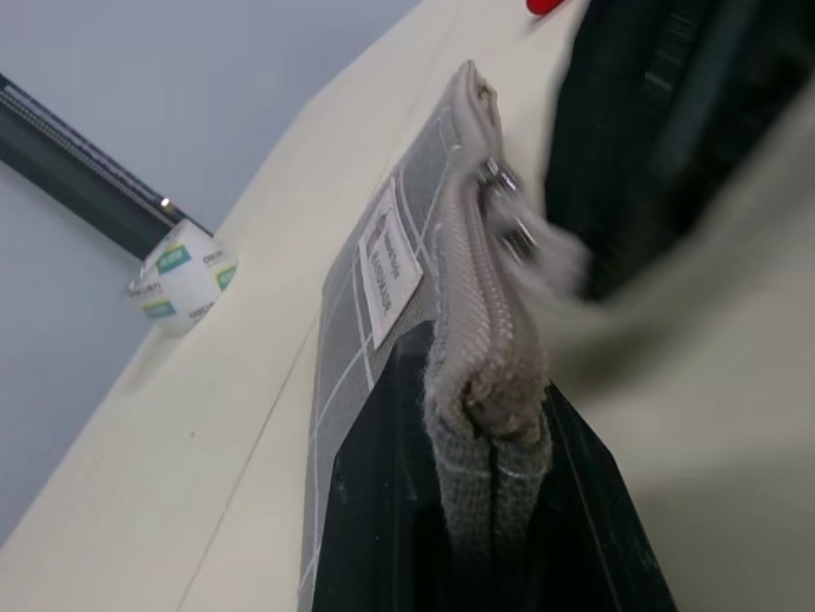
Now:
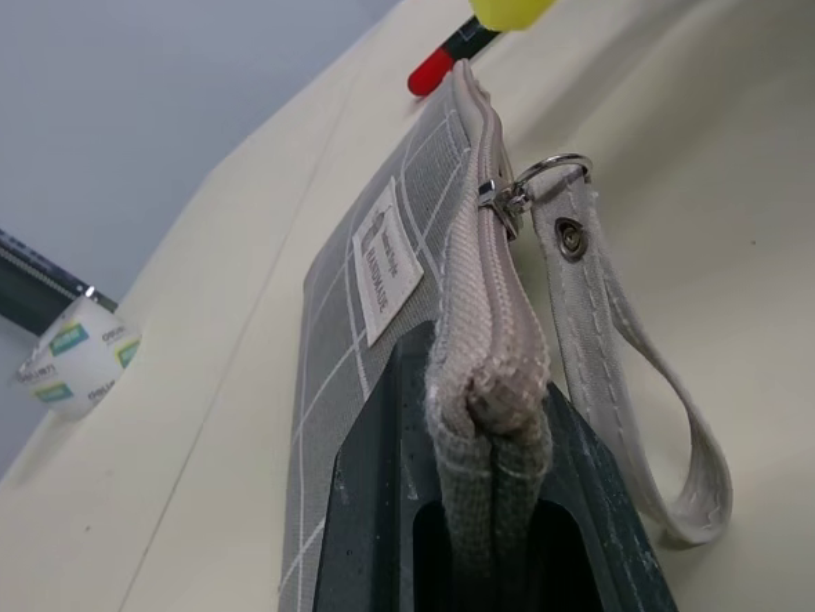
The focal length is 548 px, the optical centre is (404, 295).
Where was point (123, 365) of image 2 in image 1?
[221, 287]
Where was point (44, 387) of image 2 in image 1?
[151, 303]
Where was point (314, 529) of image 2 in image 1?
hidden
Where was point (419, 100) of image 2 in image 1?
[537, 19]
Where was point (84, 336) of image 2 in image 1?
[187, 257]
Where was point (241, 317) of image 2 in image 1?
[339, 243]
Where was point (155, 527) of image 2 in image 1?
[255, 436]
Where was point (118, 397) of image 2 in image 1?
[217, 317]
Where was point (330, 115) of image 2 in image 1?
[433, 42]
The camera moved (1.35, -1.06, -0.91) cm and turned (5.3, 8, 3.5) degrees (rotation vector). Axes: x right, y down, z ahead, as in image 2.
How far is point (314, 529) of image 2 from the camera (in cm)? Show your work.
Same point in image 1: hidden, so can't triangulate
Estimated depth ≈ 14.4 cm
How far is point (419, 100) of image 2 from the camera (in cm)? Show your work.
Same point in image 1: (537, 19)
Lens distortion: small
With the camera's turn undone = (537, 19) rotated by (-5.3, -8, -3.5) degrees = (440, 80)
Shift in x = 440 - 419 = 21 px
Pixels from centre = 440 - 404 = 36 px
Depth = (focal length · move right - pixels from centre · move ahead) / shift = (548 · 1.35 - 36 · (-0.91)) / 21 = (739.8 - (-32.76)) / 21 = 772.56 / 21 = 36.8 cm
